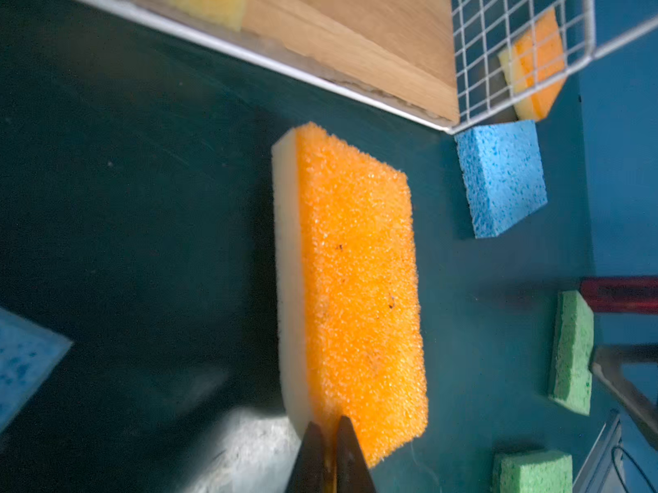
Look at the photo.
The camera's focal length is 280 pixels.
Work out how far the surface at (75, 347) is from the camera's viewpoint.
A: 17.9 centimetres
B: 39.1 centimetres
C: 8.2 centimetres
=> C
I'm trying to tell which is farther from the camera, the surface at (389, 214) or the surface at (345, 323).
A: the surface at (345, 323)
B: the surface at (389, 214)
=> B
please estimate depth for the surface at (98, 178)
A: 9.2 centimetres
B: 6.2 centimetres
=> A
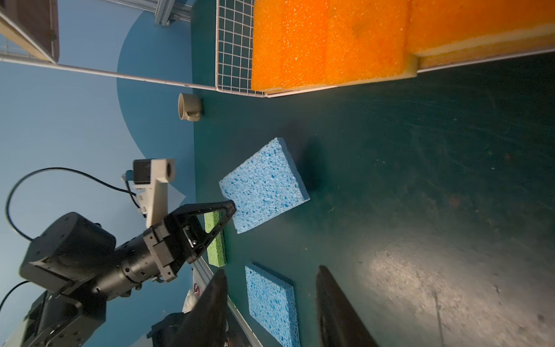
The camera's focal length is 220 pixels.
Work out how far the surface at (174, 14) is from the camera's viewpoint.
A: 89.0 centimetres
B: 63.0 centimetres
=> B
I'm trying to tell which is farther from the camera, the surface at (423, 211) or the surface at (137, 48).
A: the surface at (137, 48)
B: the surface at (423, 211)
=> A
please estimate depth for the surface at (415, 67)
A: 15.2 centimetres
B: 30.6 centimetres
C: 7.6 centimetres
=> A
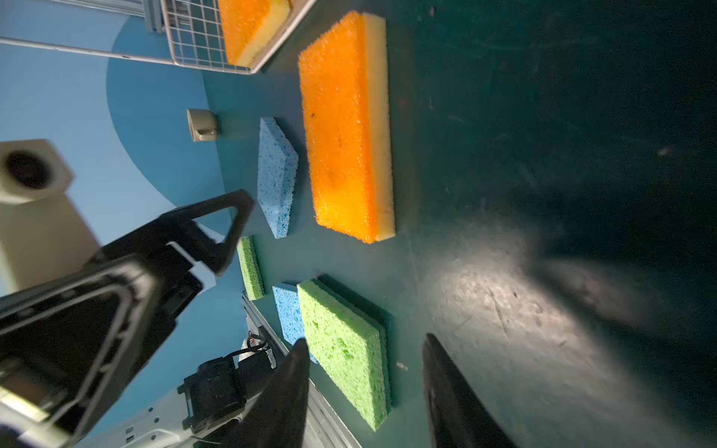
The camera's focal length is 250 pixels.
Work out how far the surface at (584, 246) is from the camera's viewpoint.
A: 0.9 centimetres
B: 1.8 centimetres
C: 3.9 centimetres
D: 8.5 centimetres
=> D
I'm trying to tell which is farther from the camera, the surface at (513, 314) or the surface at (624, 327).
A: the surface at (624, 327)
B: the surface at (513, 314)
=> B
please estimate depth for the surface at (237, 290)
A: 41.3 centimetres
B: 136.8 centimetres
C: 75.1 centimetres
=> C
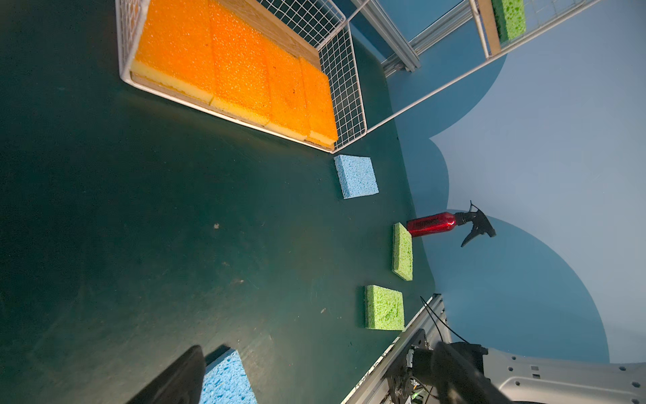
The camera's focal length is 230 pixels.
Work out how far the surface at (517, 300) is from the camera's viewpoint.
A: 110.2 centimetres
B: 61.7 centimetres
C: 34.6 centimetres
D: 19.3 centimetres
=> B
I'm trying to tell which is farther from the camera, the surface at (469, 132) or the surface at (303, 40).
A: the surface at (303, 40)
B: the surface at (469, 132)
=> B
please estimate depth for the surface at (457, 263)
A: 143.4 centimetres
B: 69.9 centimetres
=> B
